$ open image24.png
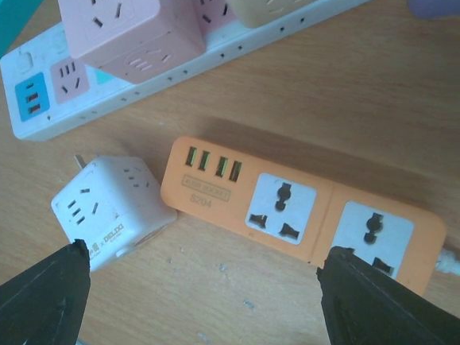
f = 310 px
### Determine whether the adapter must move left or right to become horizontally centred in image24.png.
Left

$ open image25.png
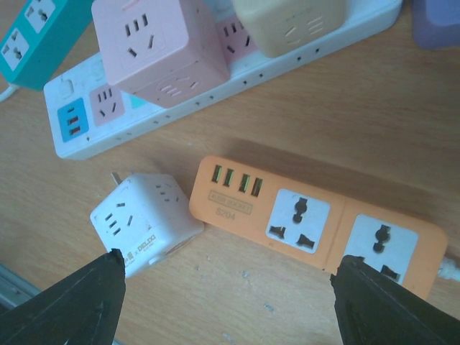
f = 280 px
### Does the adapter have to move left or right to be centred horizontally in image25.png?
Left

